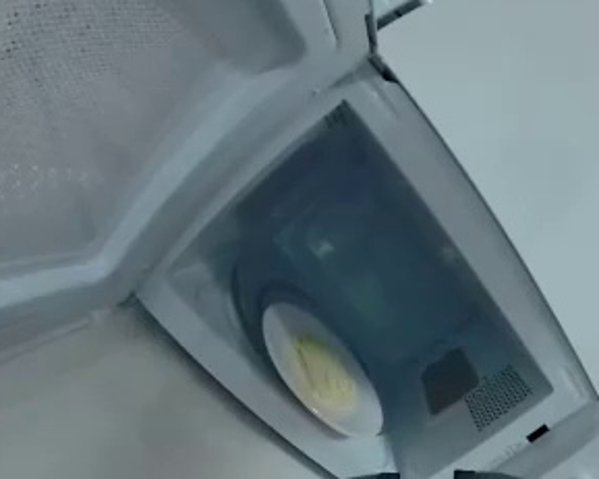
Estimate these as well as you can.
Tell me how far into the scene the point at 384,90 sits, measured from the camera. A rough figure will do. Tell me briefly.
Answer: Close to 21cm.
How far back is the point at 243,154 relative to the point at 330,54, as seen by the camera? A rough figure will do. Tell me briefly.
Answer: 5cm more distance.
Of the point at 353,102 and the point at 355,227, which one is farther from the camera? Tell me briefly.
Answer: The point at 355,227.
